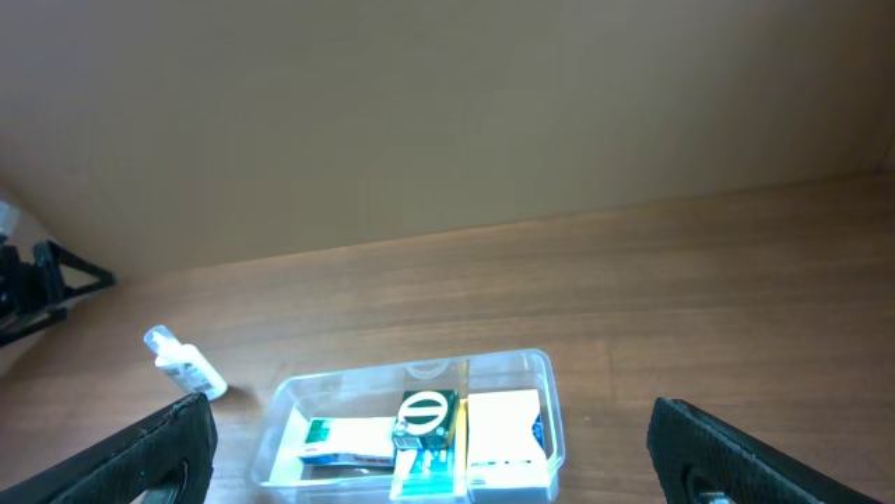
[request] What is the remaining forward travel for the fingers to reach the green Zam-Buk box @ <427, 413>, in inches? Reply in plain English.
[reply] The green Zam-Buk box @ <427, 413> lies ahead of the gripper tips, along the gripper axis, by 12.0 inches.
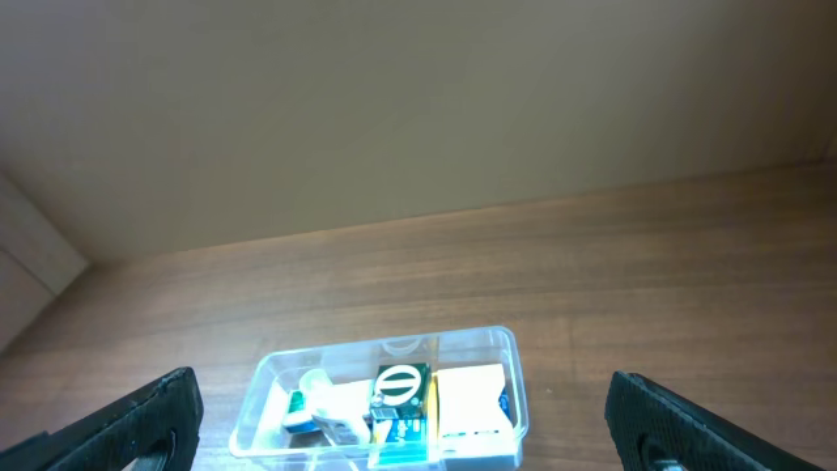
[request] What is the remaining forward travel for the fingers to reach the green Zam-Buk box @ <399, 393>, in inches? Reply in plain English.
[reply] The green Zam-Buk box @ <399, 393> lies ahead of the gripper tips, along the gripper axis, by 11.6 inches.
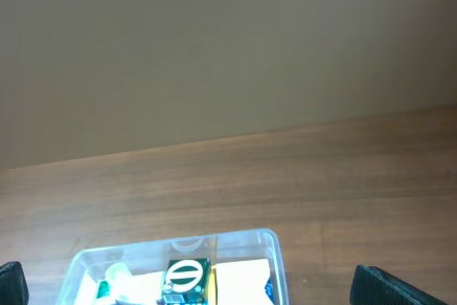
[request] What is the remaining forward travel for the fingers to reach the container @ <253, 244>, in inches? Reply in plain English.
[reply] The container @ <253, 244> lies ahead of the gripper tips, along the gripper axis, by 13.1 inches.
